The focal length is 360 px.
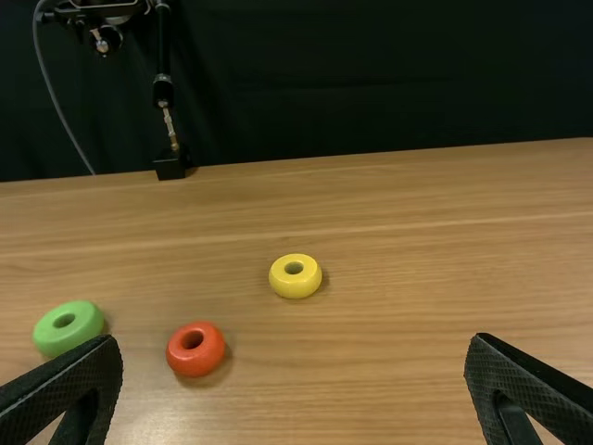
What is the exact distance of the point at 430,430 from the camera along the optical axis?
0.219 m

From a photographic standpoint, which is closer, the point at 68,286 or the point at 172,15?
the point at 68,286

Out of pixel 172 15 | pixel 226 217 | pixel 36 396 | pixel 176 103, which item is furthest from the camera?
pixel 176 103

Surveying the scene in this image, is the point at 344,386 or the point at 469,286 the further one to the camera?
the point at 469,286

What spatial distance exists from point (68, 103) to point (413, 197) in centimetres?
64.9

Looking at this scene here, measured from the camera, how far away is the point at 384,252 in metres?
0.372

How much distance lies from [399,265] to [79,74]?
0.655 metres

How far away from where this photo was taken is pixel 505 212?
0.413 metres

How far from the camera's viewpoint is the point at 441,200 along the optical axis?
45.0cm

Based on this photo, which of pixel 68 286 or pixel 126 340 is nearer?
pixel 126 340

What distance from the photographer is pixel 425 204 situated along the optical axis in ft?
1.468

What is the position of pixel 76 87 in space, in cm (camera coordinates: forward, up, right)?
(66.1, 25.4, -39.8)

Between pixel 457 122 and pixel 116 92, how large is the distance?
2.090 feet

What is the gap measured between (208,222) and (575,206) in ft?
1.438

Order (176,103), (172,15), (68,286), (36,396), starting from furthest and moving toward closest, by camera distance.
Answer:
(176,103) > (172,15) > (68,286) > (36,396)

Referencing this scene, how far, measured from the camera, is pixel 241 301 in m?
0.332

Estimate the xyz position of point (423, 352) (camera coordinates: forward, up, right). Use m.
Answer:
(0.266, -0.096, 0.099)

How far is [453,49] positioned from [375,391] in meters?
0.589

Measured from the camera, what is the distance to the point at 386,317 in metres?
0.299

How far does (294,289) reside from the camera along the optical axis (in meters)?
0.319

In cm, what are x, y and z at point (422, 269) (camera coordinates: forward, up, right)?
(34.5, -4.3, 12.7)

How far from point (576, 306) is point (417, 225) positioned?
16.3 cm

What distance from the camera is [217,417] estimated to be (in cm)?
24.0
